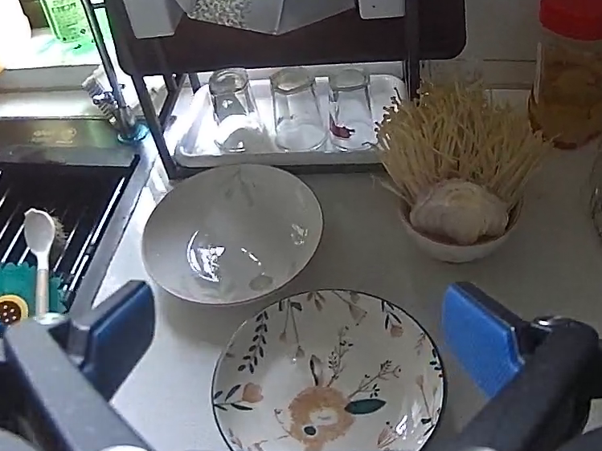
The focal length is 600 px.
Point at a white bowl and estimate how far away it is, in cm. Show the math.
Location: (230, 233)
Endpoints: (143, 234), (320, 234)
Span in pixels = 320 - 143 = 177 px
Real span: about 18.4 cm
Distance = focal length * real span / span in pixels = 600 * 18.4 / 177 = 62.4 cm
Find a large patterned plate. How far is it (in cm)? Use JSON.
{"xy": [332, 371], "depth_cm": 47.8}
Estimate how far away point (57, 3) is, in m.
0.818
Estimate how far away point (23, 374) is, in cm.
7.4
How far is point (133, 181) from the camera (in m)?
0.713
